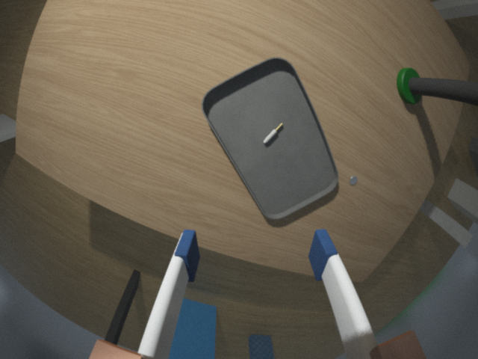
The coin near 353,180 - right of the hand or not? Yes
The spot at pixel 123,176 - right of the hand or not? No
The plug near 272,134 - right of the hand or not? Yes
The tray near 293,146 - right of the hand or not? Yes
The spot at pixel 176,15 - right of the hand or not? No
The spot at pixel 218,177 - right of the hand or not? No
